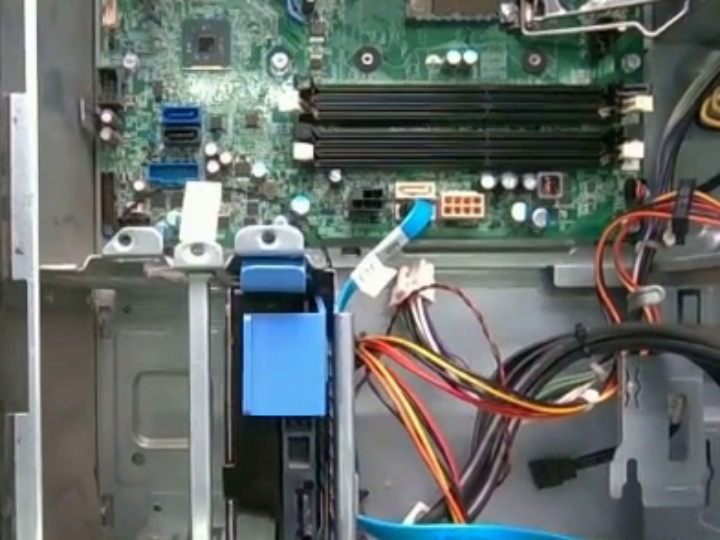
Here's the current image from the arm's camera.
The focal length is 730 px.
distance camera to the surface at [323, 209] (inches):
12.8
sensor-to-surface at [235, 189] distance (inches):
12.6
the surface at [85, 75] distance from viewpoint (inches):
11.9
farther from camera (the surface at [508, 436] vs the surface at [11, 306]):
surface at [508, 436]
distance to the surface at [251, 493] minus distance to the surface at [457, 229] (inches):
-5.9
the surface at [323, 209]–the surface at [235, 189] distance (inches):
1.6
